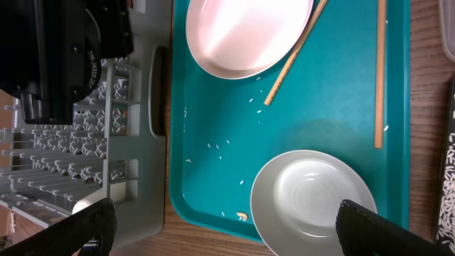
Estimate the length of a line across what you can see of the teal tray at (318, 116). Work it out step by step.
Real size ≈ 30.1 cm
Edge pixels: (171, 120), (409, 120)
Apparent size = 409 - 171 = 238 px
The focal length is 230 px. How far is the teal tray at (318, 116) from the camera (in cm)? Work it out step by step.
Depth = focal length · real size / apparent size = 230 · 30.1 / 238 = 29.1 cm
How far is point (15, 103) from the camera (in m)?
0.587
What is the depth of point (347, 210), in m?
0.087
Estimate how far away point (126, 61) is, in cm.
34.1
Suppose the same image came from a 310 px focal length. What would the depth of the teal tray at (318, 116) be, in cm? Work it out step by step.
Depth = focal length · real size / apparent size = 310 · 30.1 / 238 = 39.2 cm
